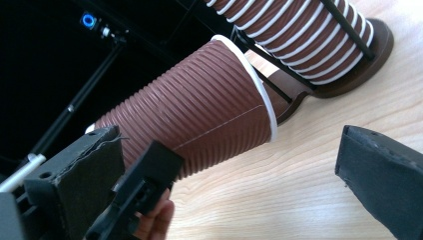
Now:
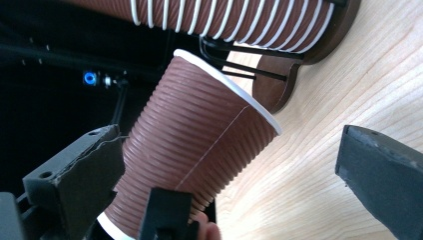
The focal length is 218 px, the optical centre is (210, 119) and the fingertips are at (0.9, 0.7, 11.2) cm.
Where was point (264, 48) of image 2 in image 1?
[286, 65]
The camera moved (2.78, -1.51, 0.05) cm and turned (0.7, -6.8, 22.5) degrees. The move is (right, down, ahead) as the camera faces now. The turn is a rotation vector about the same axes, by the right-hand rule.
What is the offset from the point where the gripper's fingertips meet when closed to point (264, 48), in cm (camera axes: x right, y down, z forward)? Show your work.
Same point in image 1: (286, 65)
Lens distortion: small
With the camera's turn undone = (286, 65) rotated by (-0.7, 6.8, -22.5) degrees = (288, 34)
Parallax in x = 288 - 264 = 24 px
Pixels from centre = 288 - 210 = 78 px
Depth = (focal length * move right - pixels from centre * move ahead) / parallax = (218 * 2.78 - 78 * 0.05) / 24 = (606.04 - 3.9) / 24 = 602.14 / 24 = 25.1 cm
Right of the camera = (x - centre x) * depth / focal length = (264 - 210) * 25.1 / 218 = 6.2 cm
Down from the camera = (y - centre y) * depth / focal length = (48 - 119) * 25.1 / 218 = -8.2 cm
Offset = (right, down, depth) - fingertips = (6.2, -8.2, 25.1) - (0.9, 0.7, 11.2) = (5.3, -8.9, 13.9) cm
Between the fingers? no
